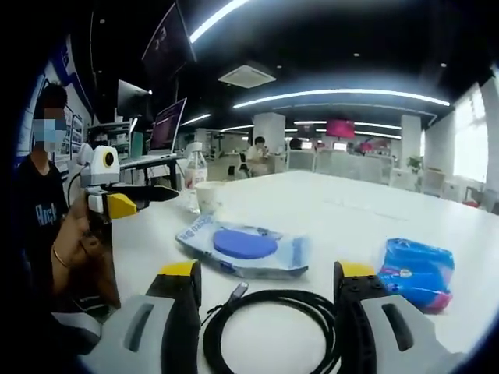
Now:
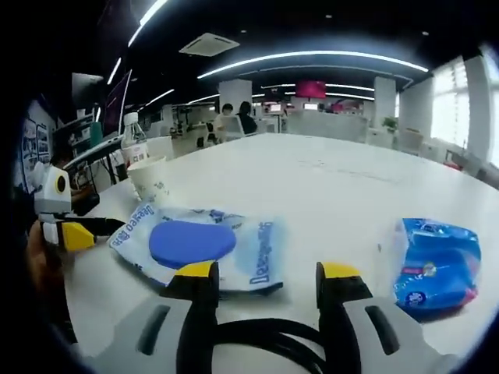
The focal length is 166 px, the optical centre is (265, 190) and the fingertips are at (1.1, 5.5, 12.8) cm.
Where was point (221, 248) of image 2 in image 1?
[267, 250]
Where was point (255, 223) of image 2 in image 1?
[291, 237]
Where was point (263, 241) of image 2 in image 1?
[295, 248]
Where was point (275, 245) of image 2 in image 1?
[304, 250]
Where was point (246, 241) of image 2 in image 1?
[284, 248]
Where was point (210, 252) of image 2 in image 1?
[259, 251]
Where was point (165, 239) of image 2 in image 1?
[225, 240]
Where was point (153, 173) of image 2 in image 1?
[216, 194]
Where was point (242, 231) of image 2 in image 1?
[281, 242]
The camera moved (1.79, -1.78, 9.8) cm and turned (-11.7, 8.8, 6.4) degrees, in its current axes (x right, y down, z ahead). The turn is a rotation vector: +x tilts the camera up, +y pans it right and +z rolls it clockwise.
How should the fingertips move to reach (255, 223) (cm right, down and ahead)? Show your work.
Same point in image 1: (291, 237)
Lens distortion: too large to triangulate
Depth by eye ~ 19.3 cm
Right of the camera = (x - centre x) * depth / focal length = (255 - 265) * 19.3 / 166 = -1.2 cm
Down from the camera = (y - centre y) * depth / focal length = (223 - 190) * 19.3 / 166 = 3.8 cm
Offset = (right, down, depth) - fingertips = (-1.2, 3.8, 19.3) - (1.1, 5.5, 12.8) = (-2.3, -1.7, 6.5) cm
Between the fingers? no
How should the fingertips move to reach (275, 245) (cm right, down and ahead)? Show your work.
Same point in image 1: (304, 250)
Lens distortion: too large to triangulate
Depth by eye ~ 15.3 cm
Right of the camera ~ 1.0 cm
Down from the camera ~ 5.3 cm
Offset = (right, down, depth) - fingertips = (1.0, 5.3, 15.3) - (1.1, 5.5, 12.8) = (-0.1, -0.2, 2.5) cm
Between the fingers? no
